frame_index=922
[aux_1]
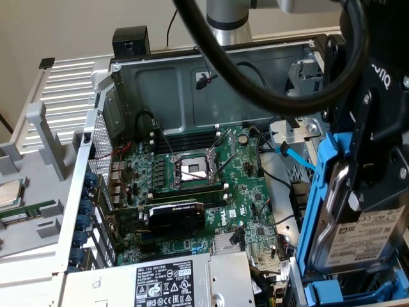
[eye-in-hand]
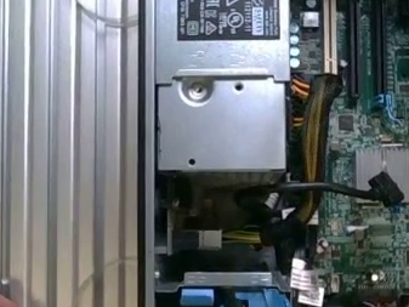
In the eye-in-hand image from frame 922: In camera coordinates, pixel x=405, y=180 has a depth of 36.1 cm.
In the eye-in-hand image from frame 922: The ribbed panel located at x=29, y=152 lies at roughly 42.7 cm from the camera.
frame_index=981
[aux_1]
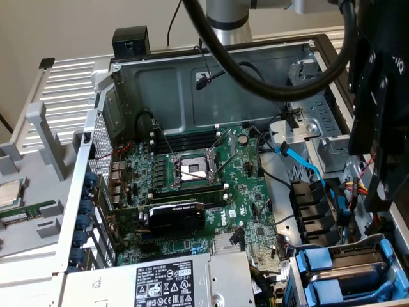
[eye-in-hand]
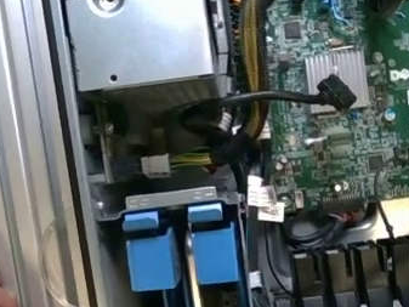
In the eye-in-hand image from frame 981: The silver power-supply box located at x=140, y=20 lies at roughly 22.6 cm from the camera.
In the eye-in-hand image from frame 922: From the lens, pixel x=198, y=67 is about 24.1 cm away.
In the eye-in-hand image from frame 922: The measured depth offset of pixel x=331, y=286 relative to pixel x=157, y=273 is 10.7 cm.
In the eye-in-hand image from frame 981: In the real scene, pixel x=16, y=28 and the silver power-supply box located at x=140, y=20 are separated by 22.1 cm, point to point.
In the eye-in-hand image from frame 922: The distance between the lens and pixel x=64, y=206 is 41.5 cm.
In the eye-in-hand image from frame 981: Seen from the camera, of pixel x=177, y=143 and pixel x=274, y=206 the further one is pixel x=177, y=143.
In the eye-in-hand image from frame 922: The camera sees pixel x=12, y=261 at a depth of 41.3 cm.
